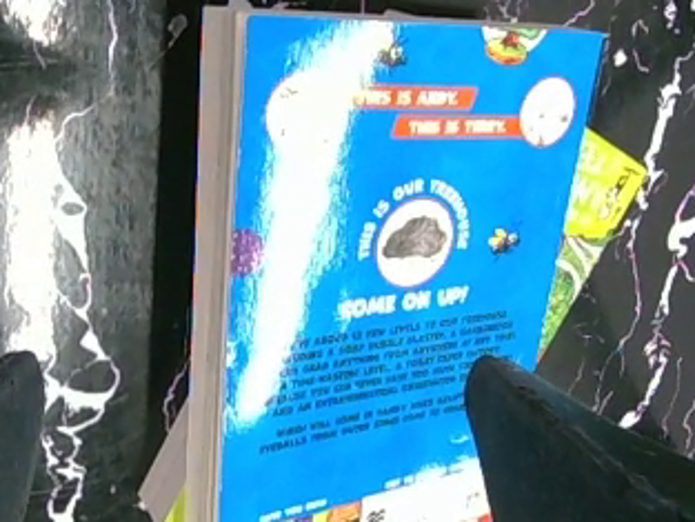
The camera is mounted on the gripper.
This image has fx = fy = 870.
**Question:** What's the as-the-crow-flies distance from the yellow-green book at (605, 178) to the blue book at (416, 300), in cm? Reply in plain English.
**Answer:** distance from the yellow-green book at (605, 178) to the blue book at (416, 300) is roughly 10.5 cm

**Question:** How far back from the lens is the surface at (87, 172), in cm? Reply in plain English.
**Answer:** Along the camera's viewing axis, the surface at (87, 172) is 26.6 cm out.

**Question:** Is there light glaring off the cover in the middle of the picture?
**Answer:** Yes, a bright streak of glare runs down the cover.

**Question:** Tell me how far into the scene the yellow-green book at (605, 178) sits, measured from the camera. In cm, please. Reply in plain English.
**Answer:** The yellow-green book at (605, 178) appears at a camera distance of 34.5 cm.

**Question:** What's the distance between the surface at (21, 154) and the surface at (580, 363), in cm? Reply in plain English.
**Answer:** The straight-line distance between the surface at (21, 154) and the surface at (580, 363) is 27.5 cm.

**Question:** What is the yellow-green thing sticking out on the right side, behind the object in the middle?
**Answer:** It looks like another book or booklet with a yellow-green cover.

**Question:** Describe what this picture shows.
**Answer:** A blue book with white and dark text lies on top of a yellow-green item on a black marbled surface with white veins, with dark gripper fingers at the lower edges.

